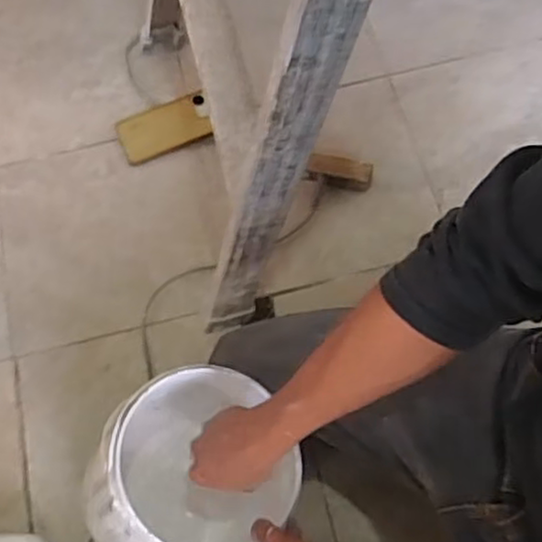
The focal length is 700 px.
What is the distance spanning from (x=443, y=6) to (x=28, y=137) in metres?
0.650

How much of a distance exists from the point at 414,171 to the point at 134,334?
1.453 feet

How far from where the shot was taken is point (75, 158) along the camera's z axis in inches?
39.80

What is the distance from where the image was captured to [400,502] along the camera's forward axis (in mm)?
796

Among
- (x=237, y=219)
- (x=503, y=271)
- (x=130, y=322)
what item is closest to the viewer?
(x=503, y=271)

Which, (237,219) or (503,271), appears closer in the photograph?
(503,271)

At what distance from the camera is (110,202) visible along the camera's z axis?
97.1 centimetres

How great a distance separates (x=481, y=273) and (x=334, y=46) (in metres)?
0.209

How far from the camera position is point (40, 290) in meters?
0.920

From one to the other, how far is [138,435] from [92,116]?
48.7 centimetres

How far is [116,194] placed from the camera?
97.8 centimetres

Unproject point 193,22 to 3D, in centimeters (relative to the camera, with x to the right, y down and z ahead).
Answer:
(-8.9, -28.4, 80.6)

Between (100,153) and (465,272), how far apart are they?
2.307 ft

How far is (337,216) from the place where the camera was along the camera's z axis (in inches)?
37.28

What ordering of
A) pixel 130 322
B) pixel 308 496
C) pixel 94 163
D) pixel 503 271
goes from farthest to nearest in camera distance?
pixel 94 163 → pixel 130 322 → pixel 308 496 → pixel 503 271

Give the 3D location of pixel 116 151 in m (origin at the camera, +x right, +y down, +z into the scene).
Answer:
(-0.224, -0.171, 1.007)

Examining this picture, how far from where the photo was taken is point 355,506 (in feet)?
2.615

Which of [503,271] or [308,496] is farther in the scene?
[308,496]

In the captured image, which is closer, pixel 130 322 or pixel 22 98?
pixel 130 322

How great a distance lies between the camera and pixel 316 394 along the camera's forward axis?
525 mm

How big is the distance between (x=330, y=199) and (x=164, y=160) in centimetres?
24.3

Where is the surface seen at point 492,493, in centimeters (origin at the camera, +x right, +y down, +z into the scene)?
(17.1, 17.2, 53.3)

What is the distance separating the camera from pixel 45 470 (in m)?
0.821
